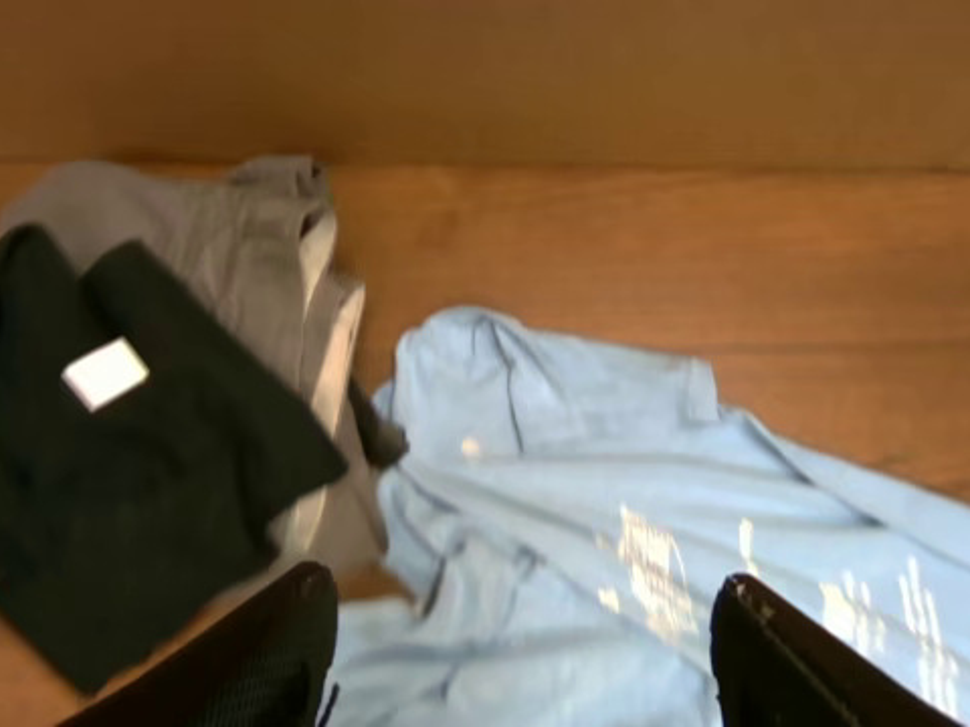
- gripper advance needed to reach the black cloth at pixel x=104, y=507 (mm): 220
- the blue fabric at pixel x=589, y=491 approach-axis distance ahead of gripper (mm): 317
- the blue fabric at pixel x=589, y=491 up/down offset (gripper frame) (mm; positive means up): -220
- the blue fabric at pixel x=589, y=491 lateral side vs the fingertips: right
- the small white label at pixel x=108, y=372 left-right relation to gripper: left
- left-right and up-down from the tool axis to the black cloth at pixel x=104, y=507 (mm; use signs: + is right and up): [-238, -159]
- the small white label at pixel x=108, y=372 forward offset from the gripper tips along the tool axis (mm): 262
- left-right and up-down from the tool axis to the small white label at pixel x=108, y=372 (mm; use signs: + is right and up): [-242, -96]
